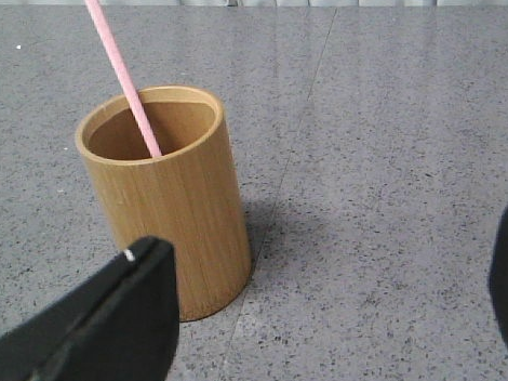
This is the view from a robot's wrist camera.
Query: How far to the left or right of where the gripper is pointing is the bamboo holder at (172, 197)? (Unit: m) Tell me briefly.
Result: About 0.084 meters to the left.
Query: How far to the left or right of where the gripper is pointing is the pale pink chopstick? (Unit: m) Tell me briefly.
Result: About 0.127 meters to the left.
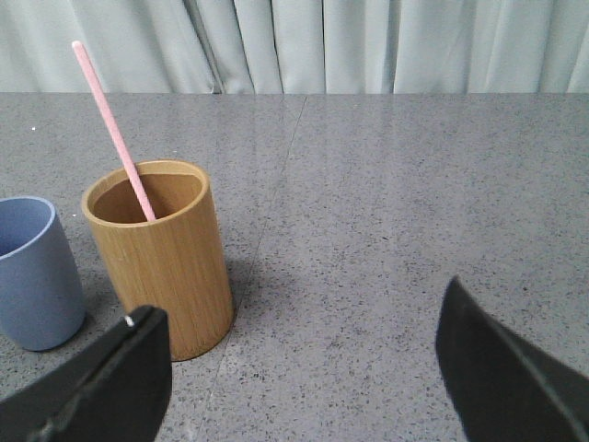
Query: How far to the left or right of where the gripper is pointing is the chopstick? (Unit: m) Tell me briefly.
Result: About 0.128 meters to the left.
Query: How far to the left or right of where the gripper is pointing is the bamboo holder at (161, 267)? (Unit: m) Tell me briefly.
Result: About 0.088 meters to the left.
